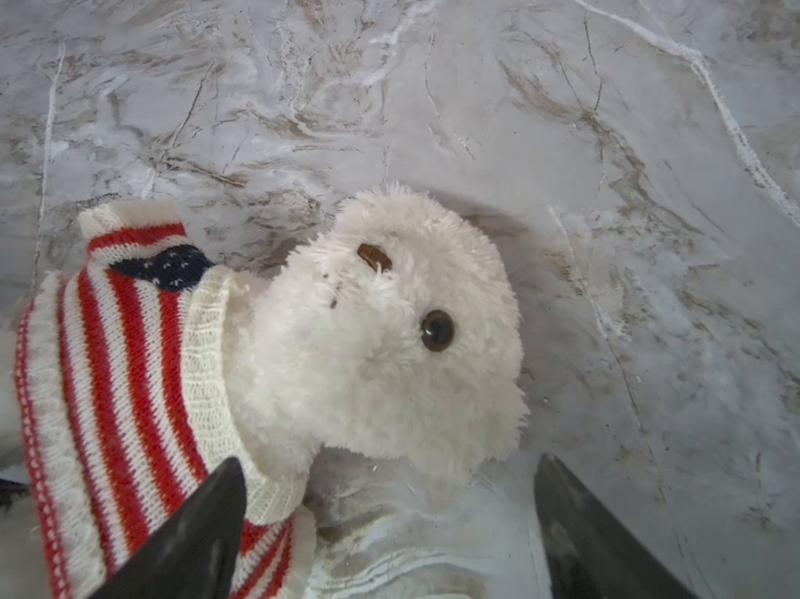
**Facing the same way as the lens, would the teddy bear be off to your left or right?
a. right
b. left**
b

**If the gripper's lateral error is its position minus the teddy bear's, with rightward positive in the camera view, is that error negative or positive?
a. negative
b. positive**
b

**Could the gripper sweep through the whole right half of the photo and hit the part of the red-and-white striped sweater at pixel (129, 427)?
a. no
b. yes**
a

